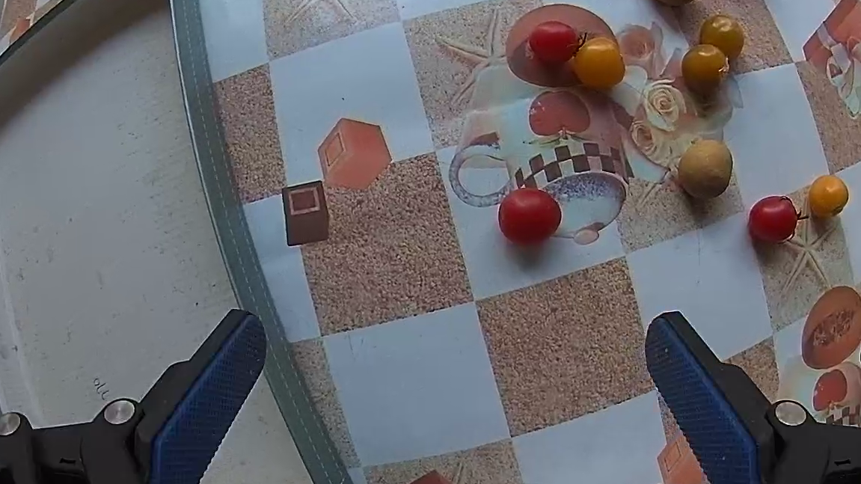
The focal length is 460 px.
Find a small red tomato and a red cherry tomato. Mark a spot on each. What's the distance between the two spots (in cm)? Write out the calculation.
Small red tomato: pixel (530, 215), depth ≈ 17.1 cm
Red cherry tomato: pixel (771, 218), depth ≈ 16.6 cm
Difference in the image plane ≈ 10.9 cm
Depth difference = 17.1 - 16.6 = 0.5 cm
Distance = √(difference in the image plane² + depth difference²) = √(10.9² + 0.5²) = 10.9 cm
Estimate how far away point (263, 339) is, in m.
0.108
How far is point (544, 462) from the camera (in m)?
0.168
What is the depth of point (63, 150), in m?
0.194
